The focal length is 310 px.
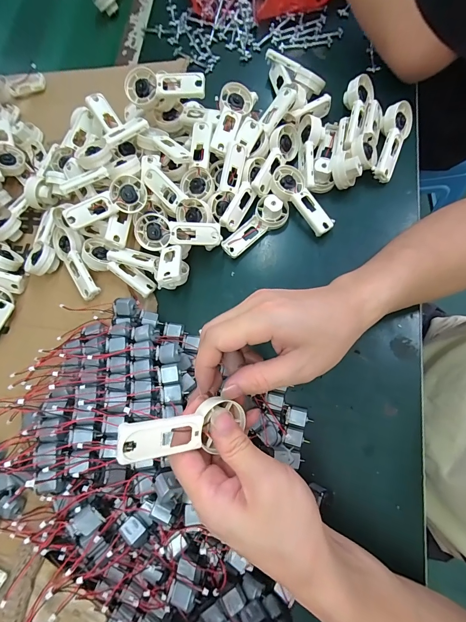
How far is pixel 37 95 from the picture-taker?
1.566 ft

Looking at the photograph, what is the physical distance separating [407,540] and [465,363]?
188mm

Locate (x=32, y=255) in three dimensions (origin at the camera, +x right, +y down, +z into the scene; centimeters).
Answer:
(-23.8, -6.6, 36.9)

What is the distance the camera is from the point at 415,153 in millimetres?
382

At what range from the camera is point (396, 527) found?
0.28m

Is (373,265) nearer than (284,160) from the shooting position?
Yes

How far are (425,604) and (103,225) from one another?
0.45 m

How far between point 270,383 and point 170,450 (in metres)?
0.08

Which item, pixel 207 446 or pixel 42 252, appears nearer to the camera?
pixel 207 446

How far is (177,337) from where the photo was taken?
0.34 metres

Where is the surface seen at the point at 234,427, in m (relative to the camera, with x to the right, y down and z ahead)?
(0.001, 0.083, 0.221)

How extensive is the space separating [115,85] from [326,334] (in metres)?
0.49

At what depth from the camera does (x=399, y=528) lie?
285 mm

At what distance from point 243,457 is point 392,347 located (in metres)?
0.21

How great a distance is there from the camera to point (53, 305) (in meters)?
0.38

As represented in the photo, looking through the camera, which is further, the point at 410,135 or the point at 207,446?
the point at 410,135

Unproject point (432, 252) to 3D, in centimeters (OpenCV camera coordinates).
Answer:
(17.5, -5.1, 27.2)

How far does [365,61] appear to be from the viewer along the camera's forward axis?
0.42 m

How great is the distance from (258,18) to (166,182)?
0.32 metres

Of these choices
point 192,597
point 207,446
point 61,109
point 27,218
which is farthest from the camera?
point 61,109

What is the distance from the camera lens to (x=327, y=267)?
0.36m

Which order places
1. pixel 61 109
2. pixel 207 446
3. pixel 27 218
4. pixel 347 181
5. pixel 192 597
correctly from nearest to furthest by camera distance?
pixel 207 446 < pixel 192 597 < pixel 347 181 < pixel 27 218 < pixel 61 109

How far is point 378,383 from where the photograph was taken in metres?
0.32
